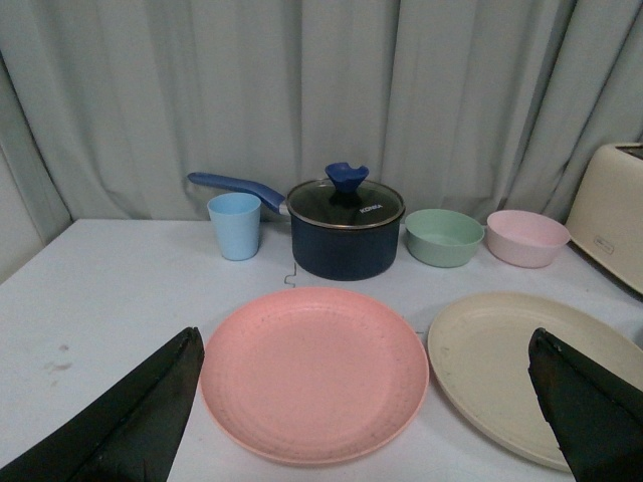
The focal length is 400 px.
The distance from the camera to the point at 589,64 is 21.3 inches.
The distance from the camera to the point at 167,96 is 22.3 inches.
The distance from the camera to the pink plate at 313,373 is 16.6 inches.
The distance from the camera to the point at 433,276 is 23.0 inches.
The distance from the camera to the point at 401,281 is 22.6 inches.
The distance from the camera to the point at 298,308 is 19.5 inches.
